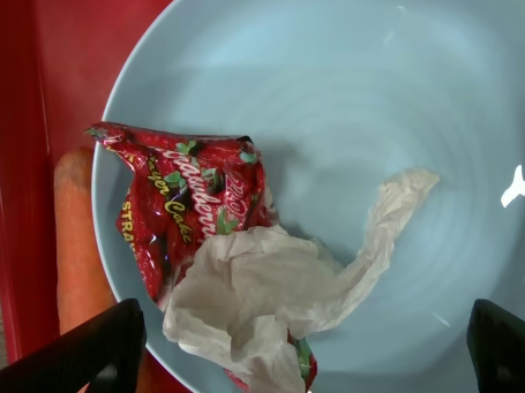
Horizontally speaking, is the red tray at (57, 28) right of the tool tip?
No

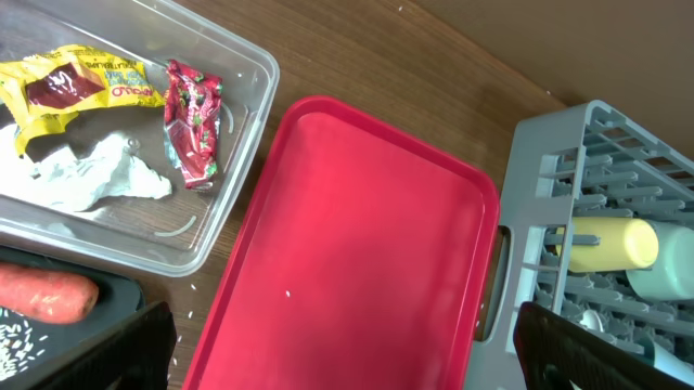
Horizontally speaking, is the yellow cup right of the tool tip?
Yes

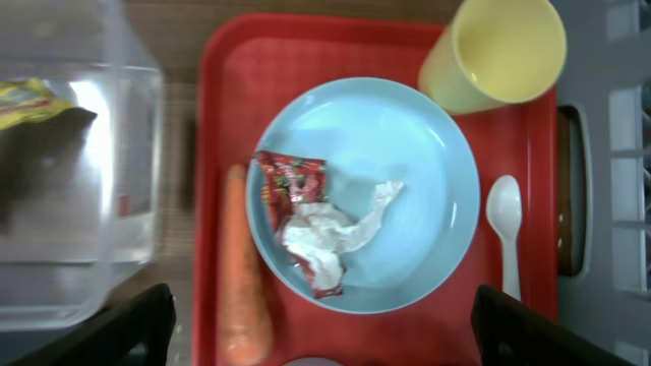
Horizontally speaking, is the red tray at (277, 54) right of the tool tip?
No

